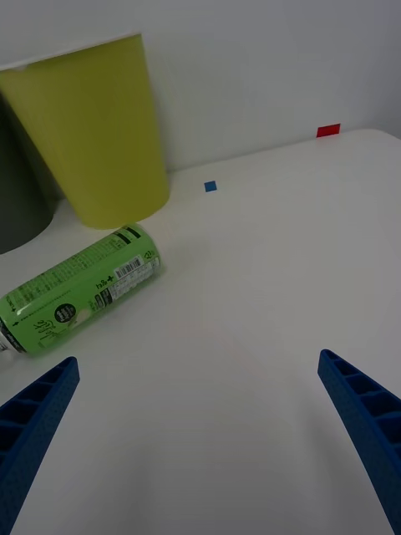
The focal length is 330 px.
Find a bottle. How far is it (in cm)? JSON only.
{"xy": [37, 314], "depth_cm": 29.6}
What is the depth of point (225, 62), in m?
0.535
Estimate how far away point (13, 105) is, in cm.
40.1
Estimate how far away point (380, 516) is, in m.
0.178
